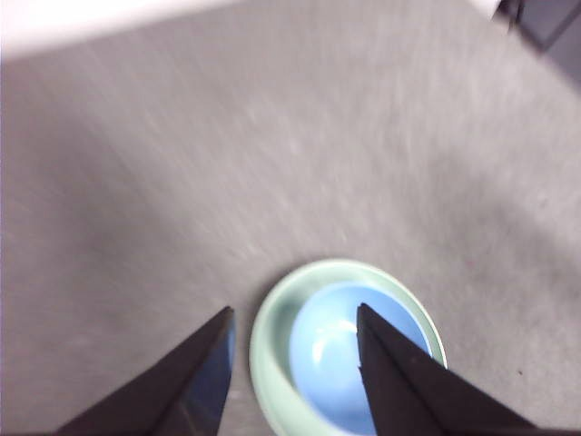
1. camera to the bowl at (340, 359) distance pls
420 millimetres
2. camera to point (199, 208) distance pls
464 millimetres
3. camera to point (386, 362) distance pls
91 millimetres
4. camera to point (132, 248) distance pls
424 millimetres
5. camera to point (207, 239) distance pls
449 millimetres
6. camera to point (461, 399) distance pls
74 millimetres
